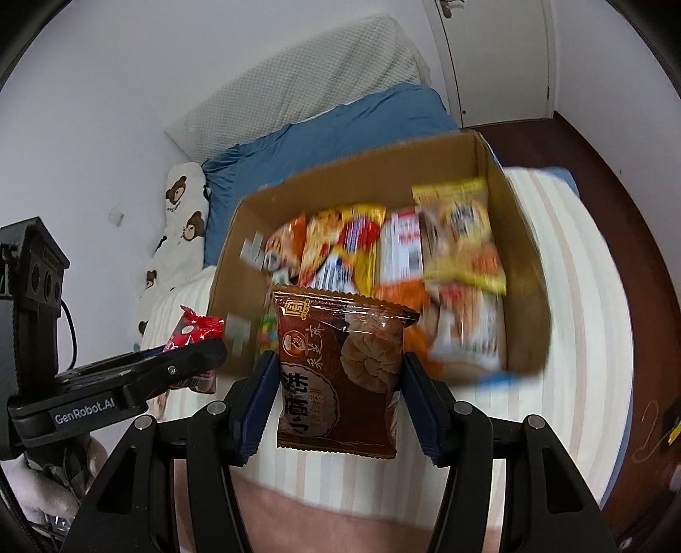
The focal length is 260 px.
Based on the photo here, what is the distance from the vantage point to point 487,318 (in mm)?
210

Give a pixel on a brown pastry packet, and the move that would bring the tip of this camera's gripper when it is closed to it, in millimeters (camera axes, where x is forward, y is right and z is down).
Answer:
(336, 370), offset (-23, -2, -2)

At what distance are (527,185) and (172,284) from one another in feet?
4.026

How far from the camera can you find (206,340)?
0.137 metres

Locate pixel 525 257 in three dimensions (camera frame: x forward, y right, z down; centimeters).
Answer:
(17.4, 15.2, -2.6)

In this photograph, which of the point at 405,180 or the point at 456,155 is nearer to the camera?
the point at 456,155

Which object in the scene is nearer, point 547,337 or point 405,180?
point 547,337

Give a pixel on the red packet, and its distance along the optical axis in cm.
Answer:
(194,332), 15.2 cm

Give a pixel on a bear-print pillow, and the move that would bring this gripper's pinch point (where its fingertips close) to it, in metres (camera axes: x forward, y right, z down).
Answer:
[179, 230], offset (0.973, -0.781, -0.322)

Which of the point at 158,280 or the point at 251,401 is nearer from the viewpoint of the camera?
the point at 251,401

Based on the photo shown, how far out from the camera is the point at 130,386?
74 mm

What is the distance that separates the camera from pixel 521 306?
189 millimetres

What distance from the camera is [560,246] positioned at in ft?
0.728

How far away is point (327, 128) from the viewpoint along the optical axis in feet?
3.623

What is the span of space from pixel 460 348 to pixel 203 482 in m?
0.216

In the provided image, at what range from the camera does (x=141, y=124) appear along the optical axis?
3.275 feet

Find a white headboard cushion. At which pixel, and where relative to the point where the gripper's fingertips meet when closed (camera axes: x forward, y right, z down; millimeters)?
[298,85], offset (954, -213, -1115)

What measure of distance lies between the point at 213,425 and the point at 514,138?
1909 mm

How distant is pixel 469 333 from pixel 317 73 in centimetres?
143.1

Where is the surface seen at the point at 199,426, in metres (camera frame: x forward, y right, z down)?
(0.065, -0.043, 0.042)

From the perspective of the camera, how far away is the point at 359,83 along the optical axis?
3.527ft
